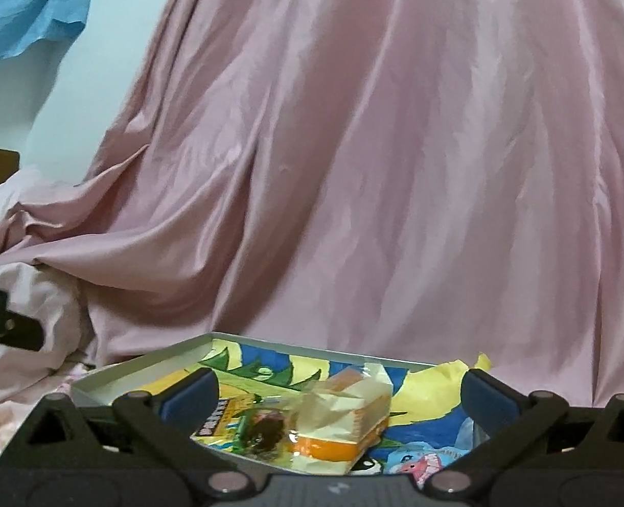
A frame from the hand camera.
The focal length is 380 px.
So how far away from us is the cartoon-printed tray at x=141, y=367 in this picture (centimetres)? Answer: 37.5 centimetres
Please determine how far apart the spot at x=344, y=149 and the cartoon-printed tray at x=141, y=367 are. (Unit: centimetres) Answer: 45.3 centimetres
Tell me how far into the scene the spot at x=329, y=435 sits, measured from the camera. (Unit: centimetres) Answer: 22.7 centimetres
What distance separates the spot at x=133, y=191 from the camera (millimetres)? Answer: 596 millimetres
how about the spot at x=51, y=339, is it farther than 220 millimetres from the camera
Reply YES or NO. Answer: YES
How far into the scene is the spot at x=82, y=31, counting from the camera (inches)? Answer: 41.5 inches
